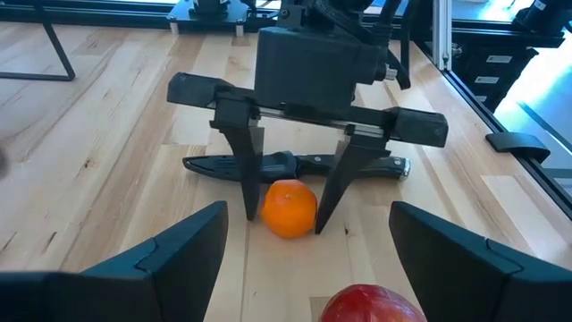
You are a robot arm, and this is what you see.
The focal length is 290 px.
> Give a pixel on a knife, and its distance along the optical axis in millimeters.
(x=295, y=165), 248 mm
